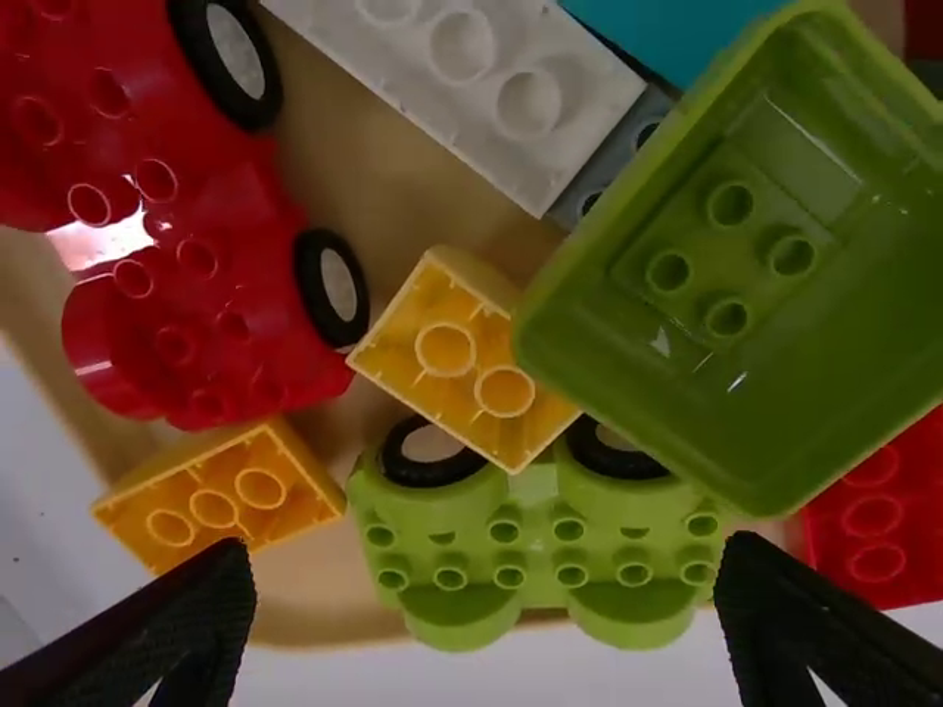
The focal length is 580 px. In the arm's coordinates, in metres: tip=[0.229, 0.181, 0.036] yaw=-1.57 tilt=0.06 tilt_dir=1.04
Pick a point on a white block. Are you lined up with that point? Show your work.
White block: at (458, 74)
Where the gripper would land: (495, 442)
Gap right in the picture ~ -0.008 m
Gap up in the picture ~ 0.075 m
Picture right, in the arm's axes = (cos(yaw), sin(yaw)) = (cos(-1.57), sin(-1.57)) = (0.001, -1.000)
Picture up, in the arm's axes = (-sin(yaw), cos(yaw)) = (1.000, 0.001)
Move = gap right * picture right + gap up * picture up = -0.008 * (0.001, -1.000) + 0.075 * (1.000, 0.001) = (0.075, 0.008) m
Goal = tip + move = (0.229, 0.181) + (0.075, 0.008) = (0.304, 0.189) m
Length of the move = sqrt(0.075**2 + 0.008**2) = 0.075 m
Lined up (within 0.02 m)? 0.075 >= 0.02, so no
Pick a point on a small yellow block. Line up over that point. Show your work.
Small yellow block: at (445, 354)
Where the gripper would land: (495, 442)
Gap right in the picture ~ -0.011 m
Gap up in the picture ~ 0.020 m
Picture right, in the arm's axes = (cos(yaw), sin(yaw)) = (cos(-1.57), sin(-1.57)) = (0.001, -1.000)
Picture up, in the arm's axes = (-sin(yaw), cos(yaw)) = (1.000, 0.001)
Move = gap right * picture right + gap up * picture up = -0.011 * (0.001, -1.000) + 0.020 * (1.000, 0.001) = (0.020, 0.011) m
Goal = tip + move = (0.229, 0.181) + (0.020, 0.011) = (0.249, 0.192) m
Length of the move = sqrt(0.020**2 + 0.011**2) = 0.023 m
Lined up to begin with (within 0.02 m)? 0.023 >= 0.02, so no
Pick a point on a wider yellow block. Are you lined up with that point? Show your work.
Wider yellow block: at (226, 498)
Where the gripper would land: (495, 442)
Gap right in the picture ~ -0.069 m
Gap up in the picture ~ -0.022 m
Picture right, in the arm's axes = (cos(yaw), sin(yaw)) = (cos(-1.57), sin(-1.57)) = (0.001, -1.000)
Picture up, in the arm's axes = (-sin(yaw), cos(yaw)) = (1.000, 0.001)
Move = gap right * picture right + gap up * picture up = -0.069 * (0.001, -1.000) + (-0.022) * (1.000, 0.001) = (-0.022, 0.069) m
Goal = tip + move = (0.229, 0.181) + (-0.022, 0.069) = (0.207, 0.250) m
Length of the move = sqrt((-0.022)**2 + 0.069**2) = 0.072 m
Lined up (within 0.02 m)? 0.072 >= 0.02, so no
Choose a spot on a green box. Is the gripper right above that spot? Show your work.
Green box: at (707, 368)
Where the gripper would land: (495, 442)
Gap right in the picture ~ 0.040 m
Gap up in the picture ~ 0.024 m
Picture right, in the arm's axes = (cos(yaw), sin(yaw)) = (cos(-1.57), sin(-1.57)) = (0.001, -1.000)
Picture up, in the arm's axes = (-sin(yaw), cos(yaw)) = (1.000, 0.001)
Move = gap right * picture right + gap up * picture up = 0.040 * (0.001, -1.000) + 0.024 * (1.000, 0.001) = (0.024, -0.040) m
Goal = tip + move = (0.229, 0.181) + (0.024, -0.040) = (0.253, 0.141) m
Length of the move = sqrt(0.024**2 + (-0.040)**2) = 0.047 m
Lined up (within 0.02 m)? 0.047 >= 0.02, so no
